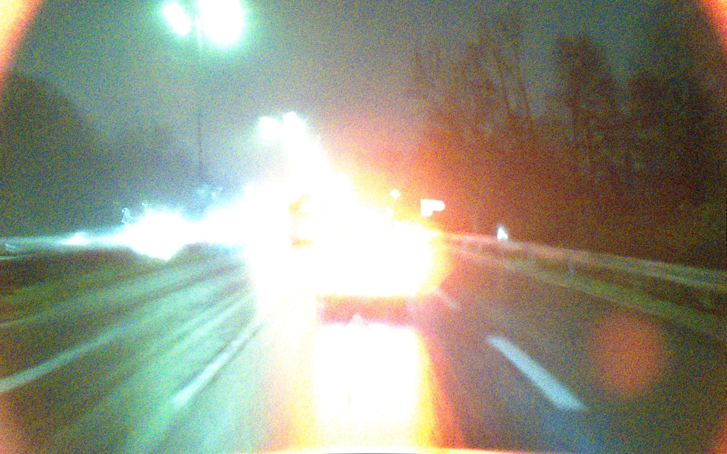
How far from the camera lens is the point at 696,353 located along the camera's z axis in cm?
740

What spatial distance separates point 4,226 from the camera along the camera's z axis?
118ft

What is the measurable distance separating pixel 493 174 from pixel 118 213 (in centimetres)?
3461

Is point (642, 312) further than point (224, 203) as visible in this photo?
No

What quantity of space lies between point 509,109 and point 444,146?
506 centimetres

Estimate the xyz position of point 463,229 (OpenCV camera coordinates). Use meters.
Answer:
(6.83, 0.41, 44.28)

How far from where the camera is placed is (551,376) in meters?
6.22

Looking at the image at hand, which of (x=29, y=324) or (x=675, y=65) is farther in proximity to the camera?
(x=675, y=65)

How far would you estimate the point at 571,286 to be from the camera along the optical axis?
48.2 ft

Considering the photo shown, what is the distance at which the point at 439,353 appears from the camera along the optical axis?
7.23m

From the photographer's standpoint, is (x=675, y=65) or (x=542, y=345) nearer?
(x=542, y=345)

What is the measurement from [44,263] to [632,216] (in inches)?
738

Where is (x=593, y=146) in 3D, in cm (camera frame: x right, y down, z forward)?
(1631, -529, 4445)

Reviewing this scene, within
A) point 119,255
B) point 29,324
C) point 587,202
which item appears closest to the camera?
point 29,324

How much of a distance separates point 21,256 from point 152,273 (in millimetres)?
4534

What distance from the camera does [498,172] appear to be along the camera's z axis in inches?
1335

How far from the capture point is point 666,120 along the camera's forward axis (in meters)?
33.9

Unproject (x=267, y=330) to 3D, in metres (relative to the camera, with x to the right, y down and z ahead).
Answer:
(-1.42, 1.42, 8.51)

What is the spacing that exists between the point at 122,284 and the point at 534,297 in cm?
914

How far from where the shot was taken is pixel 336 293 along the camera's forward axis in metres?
9.68

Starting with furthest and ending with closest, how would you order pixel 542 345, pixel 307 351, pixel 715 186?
pixel 715 186 → pixel 542 345 → pixel 307 351

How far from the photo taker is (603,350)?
24.4ft

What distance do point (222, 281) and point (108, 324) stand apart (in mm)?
6166
